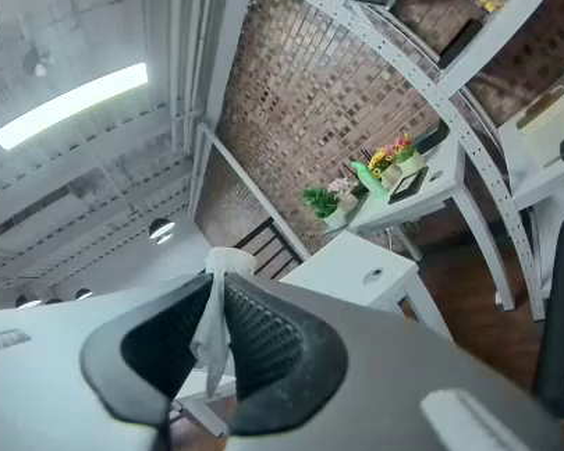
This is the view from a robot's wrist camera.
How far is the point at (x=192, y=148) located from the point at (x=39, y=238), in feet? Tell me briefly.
Around 10.4 ft.
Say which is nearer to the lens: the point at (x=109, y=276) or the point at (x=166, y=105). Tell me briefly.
The point at (x=166, y=105), by the look of it.
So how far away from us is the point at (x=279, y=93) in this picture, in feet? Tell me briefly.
4.9 ft from the camera.
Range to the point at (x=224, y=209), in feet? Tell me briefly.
Maybe 12.8 ft.
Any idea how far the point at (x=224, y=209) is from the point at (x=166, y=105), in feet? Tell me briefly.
7.4 ft or so.
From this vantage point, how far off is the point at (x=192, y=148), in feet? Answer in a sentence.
That's 10.3 ft.
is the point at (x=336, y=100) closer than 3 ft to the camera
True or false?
false
